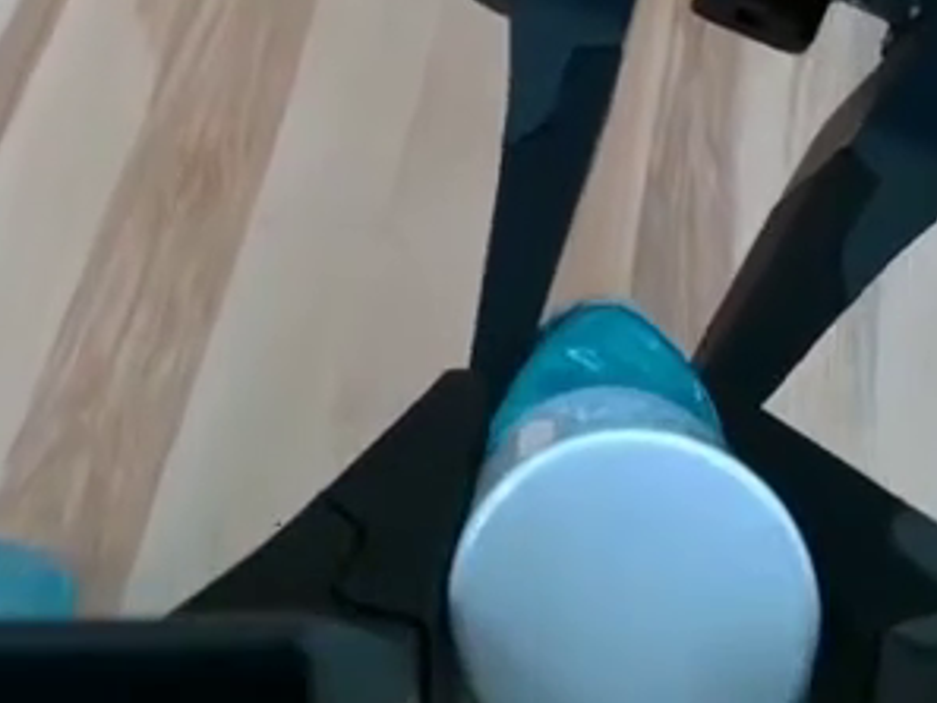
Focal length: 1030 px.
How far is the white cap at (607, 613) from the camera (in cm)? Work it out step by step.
True size ≈ 2.3 cm
Opposite edges: (452, 613), (818, 613)
Size in pixels = 818 - 452 = 366 px
Distance from the camera = focal length × true size / size in pixels = 1030 × 2.3 / 366 = 6.5 cm
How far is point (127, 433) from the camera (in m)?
0.315
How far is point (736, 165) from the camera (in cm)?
37.7
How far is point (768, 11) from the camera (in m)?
0.156
